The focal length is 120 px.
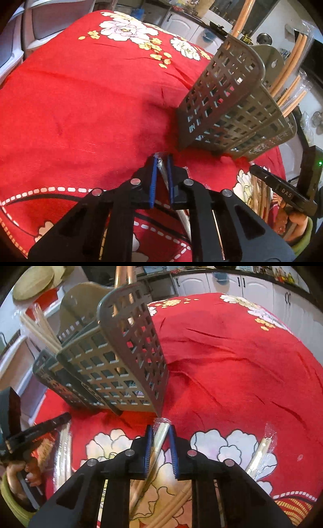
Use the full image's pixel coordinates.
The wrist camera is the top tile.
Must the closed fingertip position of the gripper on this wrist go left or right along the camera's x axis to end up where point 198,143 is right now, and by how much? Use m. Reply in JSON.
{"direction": "right", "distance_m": 0.041}

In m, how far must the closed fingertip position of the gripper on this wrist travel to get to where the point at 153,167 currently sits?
0.034

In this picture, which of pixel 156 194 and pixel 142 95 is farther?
pixel 142 95

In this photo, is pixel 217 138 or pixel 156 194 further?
pixel 217 138

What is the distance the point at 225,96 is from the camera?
0.297 ft

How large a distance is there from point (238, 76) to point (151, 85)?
0.392ft

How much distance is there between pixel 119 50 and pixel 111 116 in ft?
0.495

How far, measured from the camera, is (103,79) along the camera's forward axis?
0.137m

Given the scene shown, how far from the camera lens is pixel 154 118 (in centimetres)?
13.9

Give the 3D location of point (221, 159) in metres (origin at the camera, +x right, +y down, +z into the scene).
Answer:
(0.083, 0.043, 0.153)

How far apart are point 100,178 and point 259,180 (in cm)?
27.8

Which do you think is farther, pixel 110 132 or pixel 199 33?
pixel 199 33

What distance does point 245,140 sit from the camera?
0.127 meters

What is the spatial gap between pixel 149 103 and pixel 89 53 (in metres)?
0.139

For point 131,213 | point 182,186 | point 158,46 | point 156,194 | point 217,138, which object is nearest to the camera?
point 131,213

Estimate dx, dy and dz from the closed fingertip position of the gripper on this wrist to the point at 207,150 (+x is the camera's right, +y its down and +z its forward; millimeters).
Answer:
(58, -7, 19)

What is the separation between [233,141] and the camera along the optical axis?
13.0cm

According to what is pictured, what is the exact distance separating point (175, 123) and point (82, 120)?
0.105m

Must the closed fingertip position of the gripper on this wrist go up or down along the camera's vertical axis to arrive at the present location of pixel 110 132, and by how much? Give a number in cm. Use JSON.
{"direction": "up", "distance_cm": 3.1}

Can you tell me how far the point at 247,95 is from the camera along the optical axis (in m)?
0.071

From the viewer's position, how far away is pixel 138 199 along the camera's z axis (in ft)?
0.220

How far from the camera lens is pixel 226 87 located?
89mm

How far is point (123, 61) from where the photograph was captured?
0.567 feet

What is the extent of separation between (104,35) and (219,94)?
27.1 cm

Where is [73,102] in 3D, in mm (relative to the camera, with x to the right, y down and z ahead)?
(-91, -27, 104)

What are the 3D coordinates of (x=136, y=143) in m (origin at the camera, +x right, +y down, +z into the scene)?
(-0.024, 0.014, 0.116)

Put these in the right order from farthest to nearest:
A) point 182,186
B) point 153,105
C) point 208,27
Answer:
1. point 208,27
2. point 153,105
3. point 182,186
